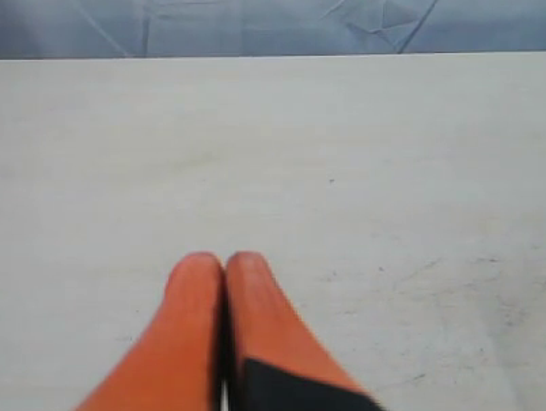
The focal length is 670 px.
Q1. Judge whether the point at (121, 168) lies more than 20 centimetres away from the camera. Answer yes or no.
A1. Yes.

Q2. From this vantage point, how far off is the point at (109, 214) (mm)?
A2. 460 millimetres.

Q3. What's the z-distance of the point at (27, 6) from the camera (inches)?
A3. 27.4 inches.

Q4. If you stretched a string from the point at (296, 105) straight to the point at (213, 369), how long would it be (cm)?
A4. 52.0 centimetres.

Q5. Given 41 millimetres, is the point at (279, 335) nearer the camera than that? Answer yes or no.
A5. No.

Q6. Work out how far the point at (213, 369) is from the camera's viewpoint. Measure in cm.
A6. 9.0 centimetres.

